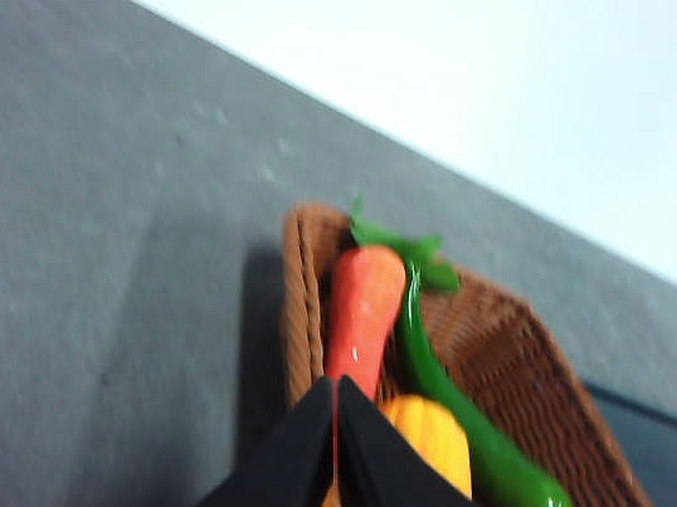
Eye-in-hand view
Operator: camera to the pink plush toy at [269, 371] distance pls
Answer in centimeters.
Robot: not in view
Operator: Tell which is farther away: the spot at [477, 327] or the spot at [209, 303].
Robot: the spot at [477, 327]
Operator: Which is the far one, the spot at [500, 59] or the carrot toy?
Robot: the spot at [500, 59]
Operator: depth from camera for the spot at [125, 222]
Answer in centimeters.
Robot: approximately 34.2 centimeters
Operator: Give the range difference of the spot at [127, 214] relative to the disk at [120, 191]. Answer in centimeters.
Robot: no disk in view
Operator: I want to know how far the basket at [515, 367] is from the camera. Answer in centimeters.
Robot: approximately 37.4 centimeters
